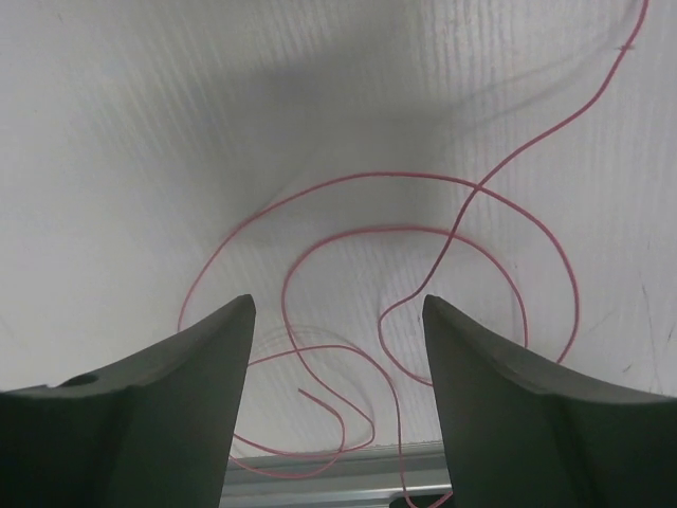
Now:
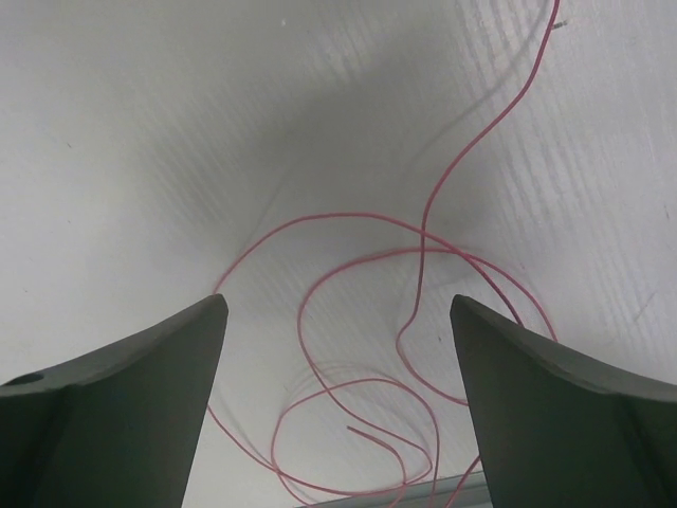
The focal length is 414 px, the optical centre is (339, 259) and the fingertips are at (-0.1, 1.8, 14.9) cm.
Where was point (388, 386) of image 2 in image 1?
[355, 356]
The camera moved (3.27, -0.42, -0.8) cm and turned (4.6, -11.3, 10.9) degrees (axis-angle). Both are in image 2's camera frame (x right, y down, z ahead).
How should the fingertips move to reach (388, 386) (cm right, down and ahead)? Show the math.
Match in image 1: (355, 356)
Lens distortion: small
Corrected for the turn = (355, 356) rotated by (-4.6, 11.3, -10.9) degrees = (462, 382)
Shift in x = 462 - 388 = 74 px
Pixels from centre = 462 - 339 = 123 px
Depth = (focal length · move right - pixels from centre · move ahead) / shift = (414 · 3.27 - 123 · (-0.8)) / 74 = (1353.78 - (-98.4)) / 74 = 1452.18 / 74 = 19.6 cm
Right of the camera = (x - centre x) · depth / focal length = (388 - 339) · 19.6 / 414 = 2.3 cm
Down from the camera = (y - centre y) · depth / focal length = (386 - 259) · 19.6 / 414 = 6.0 cm
From the fingertips = (right, down, depth) - fingertips = (2.3, 6.0, 19.6) - (-0.1, 1.8, 14.9) = (2.4, 4.2, 4.7) cm
Between the fingers? no
